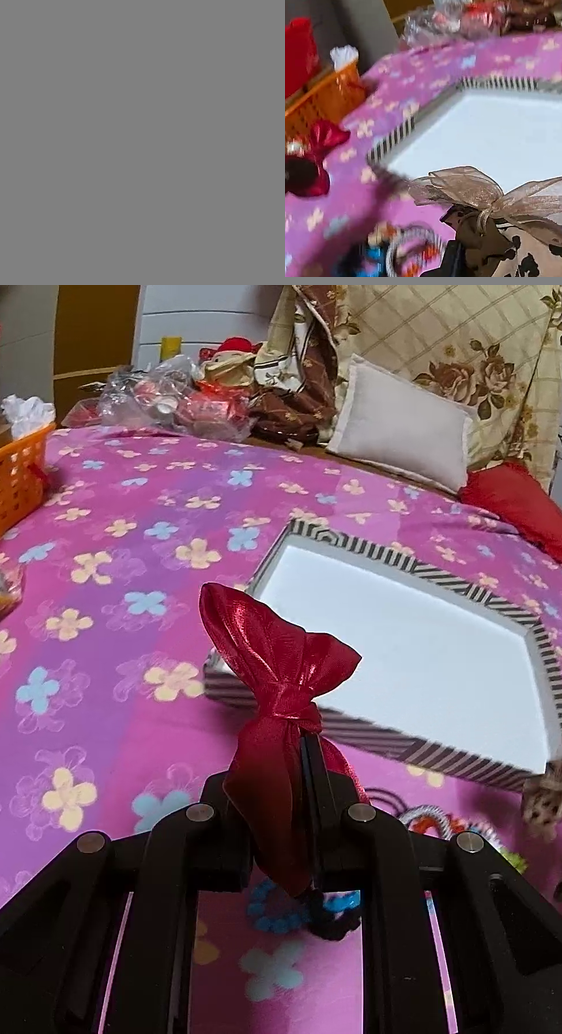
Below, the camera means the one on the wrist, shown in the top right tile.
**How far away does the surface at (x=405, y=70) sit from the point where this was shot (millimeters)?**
814

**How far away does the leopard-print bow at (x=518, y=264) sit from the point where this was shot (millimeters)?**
87

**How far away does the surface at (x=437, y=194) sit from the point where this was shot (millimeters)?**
143

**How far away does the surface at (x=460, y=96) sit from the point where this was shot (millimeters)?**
473

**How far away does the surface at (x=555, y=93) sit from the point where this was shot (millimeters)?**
344

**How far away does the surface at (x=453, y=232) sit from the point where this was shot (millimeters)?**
247

